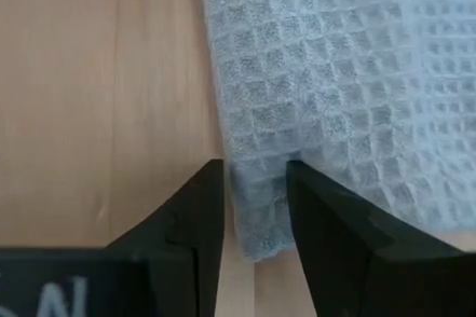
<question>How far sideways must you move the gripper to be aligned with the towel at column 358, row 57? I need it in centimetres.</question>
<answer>3.8 centimetres right.</answer>
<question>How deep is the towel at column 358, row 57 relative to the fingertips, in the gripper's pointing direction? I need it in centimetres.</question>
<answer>Close to 2.3 centimetres.</answer>
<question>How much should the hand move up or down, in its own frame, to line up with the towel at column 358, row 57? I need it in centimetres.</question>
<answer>Move the gripper 3.5 centimetres up.</answer>
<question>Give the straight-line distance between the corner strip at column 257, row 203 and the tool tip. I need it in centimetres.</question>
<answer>0.8 centimetres from the fingertips.</answer>
